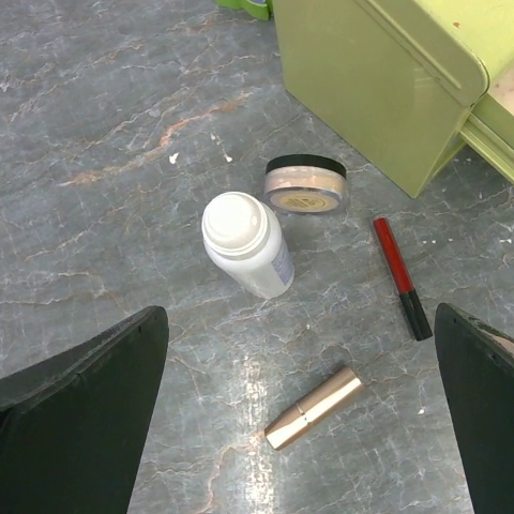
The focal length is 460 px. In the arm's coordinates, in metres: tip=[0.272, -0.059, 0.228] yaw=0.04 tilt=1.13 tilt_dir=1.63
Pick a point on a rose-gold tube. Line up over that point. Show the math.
Rose-gold tube: at (343, 386)
Where the gripper would land: (315, 350)
Offset right in the image ≈ 0.021 m
Offset up in the image ≈ -0.027 m
Image right, in the arm's axes = (cos(yaw), sin(yaw)) = (cos(0.04), sin(0.04)) = (0.999, 0.040)
Image up, in the arm's axes = (-sin(yaw), cos(yaw)) = (-0.040, 0.999)
Move = offset right × image right + offset up × image up = 0.021 × (0.999, 0.040) + (-0.027) × (-0.040, 0.999) = (0.022, -0.026) m
Target = tip + move = (0.272, -0.059) + (0.022, -0.026) = (0.294, -0.085) m
Distance to move = √(0.022² + (-0.026)²) = 0.034 m
Already lined up (within 0.02 m)? 0.034 ≥ 0.02, so no
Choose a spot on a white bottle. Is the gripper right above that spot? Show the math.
White bottle: at (245, 246)
Where the gripper would land: (315, 350)
Offset right in the image ≈ -0.030 m
Offset up in the image ≈ 0.045 m
Image right, in the arm's axes = (cos(yaw), sin(yaw)) = (cos(0.04), sin(0.04)) = (0.999, 0.040)
Image up, in the arm's axes = (-sin(yaw), cos(yaw)) = (-0.040, 0.999)
Move = offset right × image right + offset up × image up = -0.030 × (0.999, 0.040) + 0.045 × (-0.040, 0.999) = (-0.032, 0.044) m
Target = tip + move = (0.272, -0.059) + (-0.032, 0.044) = (0.240, -0.015) m
Distance to move = √((-0.032)² + 0.044²) = 0.054 m
Lined up (within 0.02 m)? 0.054 ≥ 0.02, so no
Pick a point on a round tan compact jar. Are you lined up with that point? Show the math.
Round tan compact jar: at (305, 177)
Where the gripper would land: (315, 350)
Offset right in the image ≈ -0.003 m
Offset up in the image ≈ 0.116 m
Image right, in the arm's axes = (cos(yaw), sin(yaw)) = (cos(0.04), sin(0.04)) = (0.999, 0.040)
Image up, in the arm's axes = (-sin(yaw), cos(yaw)) = (-0.040, 0.999)
Move = offset right × image right + offset up × image up = -0.003 × (0.999, 0.040) + 0.116 × (-0.040, 0.999) = (-0.008, 0.116) m
Target = tip + move = (0.272, -0.059) + (-0.008, 0.116) = (0.264, 0.057) m
Distance to move = √((-0.008)² + 0.116²) = 0.116 m
Lined up (within 0.02 m)? 0.116 ≥ 0.02, so no
